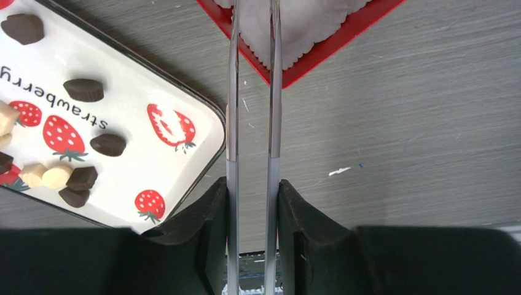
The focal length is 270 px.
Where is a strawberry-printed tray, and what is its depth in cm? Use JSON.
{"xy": [167, 123], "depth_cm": 29.7}
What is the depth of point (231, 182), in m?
0.129
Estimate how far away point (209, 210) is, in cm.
9.6
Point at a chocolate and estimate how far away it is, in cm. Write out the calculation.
Location: (83, 89)
Edge pixels: (66, 90), (102, 90)
Size in the image = 102 − 66 = 36 px
Actual size ≈ 3.3 cm
Distance = focal length × actual size ÷ size in the image = 270 × 3.3 ÷ 36 = 24.8 cm
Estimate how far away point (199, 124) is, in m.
0.297
